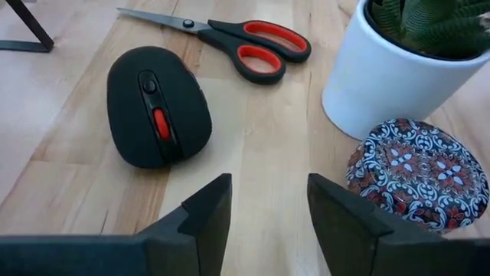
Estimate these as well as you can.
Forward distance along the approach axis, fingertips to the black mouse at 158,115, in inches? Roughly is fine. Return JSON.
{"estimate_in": 2}
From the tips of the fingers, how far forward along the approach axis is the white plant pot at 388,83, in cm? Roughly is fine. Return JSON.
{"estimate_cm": 4}
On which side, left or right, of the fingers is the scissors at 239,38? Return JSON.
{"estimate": "left"}
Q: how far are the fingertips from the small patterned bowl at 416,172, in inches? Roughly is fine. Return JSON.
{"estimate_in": 3}
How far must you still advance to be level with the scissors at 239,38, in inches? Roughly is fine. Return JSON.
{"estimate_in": 6}
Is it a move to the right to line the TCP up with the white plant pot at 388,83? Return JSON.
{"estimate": true}
